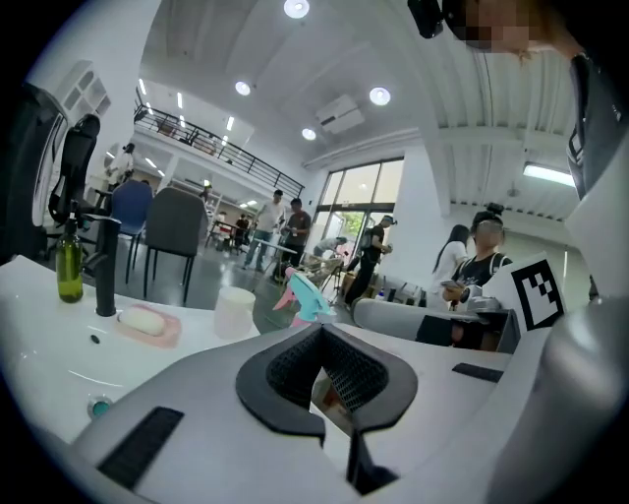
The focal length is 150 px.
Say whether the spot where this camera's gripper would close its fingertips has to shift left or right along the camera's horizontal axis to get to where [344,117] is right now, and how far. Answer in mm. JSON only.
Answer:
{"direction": "right", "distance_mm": 788}

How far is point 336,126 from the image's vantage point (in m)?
3.945

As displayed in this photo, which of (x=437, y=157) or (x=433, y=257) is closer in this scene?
(x=437, y=157)

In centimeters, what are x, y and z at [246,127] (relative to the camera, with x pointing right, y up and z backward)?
(-280.5, 484.5, -449.4)

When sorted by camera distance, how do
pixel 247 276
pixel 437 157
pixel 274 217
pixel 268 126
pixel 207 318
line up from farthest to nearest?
pixel 268 126 > pixel 274 217 > pixel 247 276 > pixel 437 157 > pixel 207 318

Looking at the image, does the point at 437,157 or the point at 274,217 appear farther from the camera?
the point at 274,217

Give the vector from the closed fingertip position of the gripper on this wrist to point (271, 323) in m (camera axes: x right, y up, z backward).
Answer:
(-0.409, -0.576, -1.078)

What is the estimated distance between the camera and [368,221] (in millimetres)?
4128

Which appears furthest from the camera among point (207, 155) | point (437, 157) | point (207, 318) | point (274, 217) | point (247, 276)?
point (207, 155)

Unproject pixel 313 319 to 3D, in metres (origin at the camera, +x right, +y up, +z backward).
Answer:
(-0.006, -0.084, -0.172)

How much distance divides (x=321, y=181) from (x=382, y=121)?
3.206 metres

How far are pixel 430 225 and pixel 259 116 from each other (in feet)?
21.647

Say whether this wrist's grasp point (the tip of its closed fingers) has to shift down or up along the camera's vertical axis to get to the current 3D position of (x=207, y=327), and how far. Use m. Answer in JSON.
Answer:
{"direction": "down", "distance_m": 0.110}

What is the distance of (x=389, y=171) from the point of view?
4019 mm

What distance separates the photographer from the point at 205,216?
85.8 cm

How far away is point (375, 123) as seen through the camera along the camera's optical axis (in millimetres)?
3622

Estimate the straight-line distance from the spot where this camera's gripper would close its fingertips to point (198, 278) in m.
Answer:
1.976

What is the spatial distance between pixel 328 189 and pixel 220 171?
405.9cm

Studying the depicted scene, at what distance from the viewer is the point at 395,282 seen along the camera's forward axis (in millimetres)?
2722

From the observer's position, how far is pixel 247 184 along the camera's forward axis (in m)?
4.838

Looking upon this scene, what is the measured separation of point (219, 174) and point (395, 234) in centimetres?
568.7

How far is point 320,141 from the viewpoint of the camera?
17.092ft

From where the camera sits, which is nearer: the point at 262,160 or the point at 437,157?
the point at 437,157

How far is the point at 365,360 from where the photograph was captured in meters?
0.077

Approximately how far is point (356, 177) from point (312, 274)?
4.901 m

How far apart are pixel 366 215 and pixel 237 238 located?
3789 mm

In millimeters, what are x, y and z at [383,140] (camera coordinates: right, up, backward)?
(1952, 3285, -3594)
